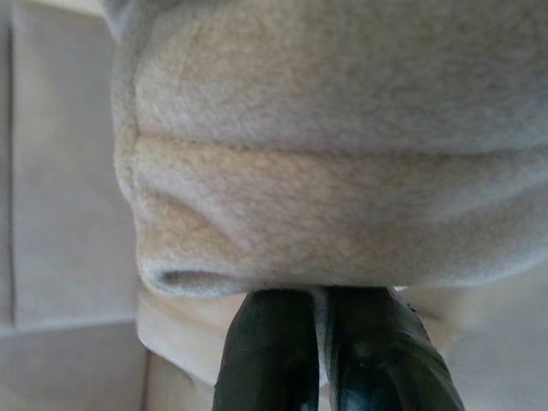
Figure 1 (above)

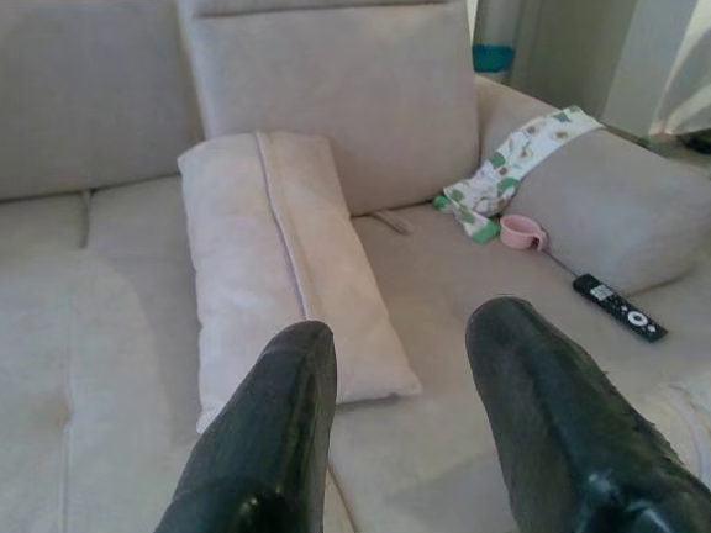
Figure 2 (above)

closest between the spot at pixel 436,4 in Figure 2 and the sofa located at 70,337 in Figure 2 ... the sofa located at 70,337 in Figure 2
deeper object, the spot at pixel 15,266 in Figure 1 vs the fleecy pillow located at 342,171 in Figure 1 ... the spot at pixel 15,266 in Figure 1
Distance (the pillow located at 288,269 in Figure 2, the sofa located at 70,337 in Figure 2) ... 0.36 metres
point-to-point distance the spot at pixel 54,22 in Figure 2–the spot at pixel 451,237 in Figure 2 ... 0.92 metres
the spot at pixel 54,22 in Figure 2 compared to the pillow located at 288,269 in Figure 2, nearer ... the pillow located at 288,269 in Figure 2
